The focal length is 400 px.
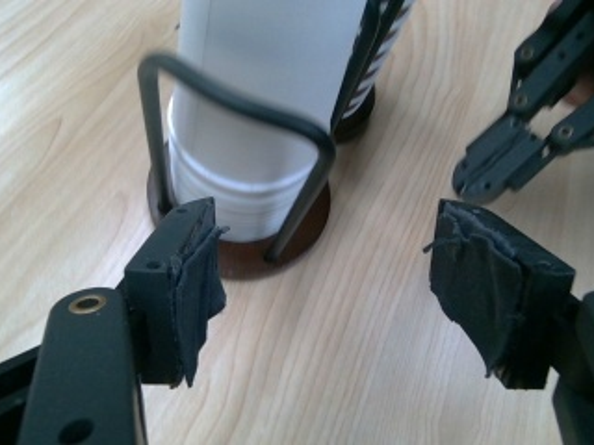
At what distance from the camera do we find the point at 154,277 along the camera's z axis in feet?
0.23

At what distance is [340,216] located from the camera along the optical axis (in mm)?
255

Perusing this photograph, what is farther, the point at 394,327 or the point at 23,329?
the point at 394,327

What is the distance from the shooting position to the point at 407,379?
219 millimetres

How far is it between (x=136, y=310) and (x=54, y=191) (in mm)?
187

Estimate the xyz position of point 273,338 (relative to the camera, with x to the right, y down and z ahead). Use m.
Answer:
(-0.012, 0.062, 0.213)

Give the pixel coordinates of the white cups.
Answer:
(264, 91)

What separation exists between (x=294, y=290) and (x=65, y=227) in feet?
0.43

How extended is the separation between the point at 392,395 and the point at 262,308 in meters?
0.08

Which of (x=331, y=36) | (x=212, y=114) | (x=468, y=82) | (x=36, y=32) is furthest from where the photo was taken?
(x=468, y=82)

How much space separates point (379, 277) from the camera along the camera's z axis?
242 millimetres

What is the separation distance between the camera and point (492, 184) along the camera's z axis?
0.593 feet

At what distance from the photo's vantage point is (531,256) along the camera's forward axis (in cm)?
7.4

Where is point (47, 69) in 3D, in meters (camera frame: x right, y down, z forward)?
(-0.163, -0.100, 0.255)

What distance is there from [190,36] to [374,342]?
0.18 meters

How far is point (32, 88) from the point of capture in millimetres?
247

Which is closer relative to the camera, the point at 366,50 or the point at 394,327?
the point at 366,50

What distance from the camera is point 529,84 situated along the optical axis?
0.18 m
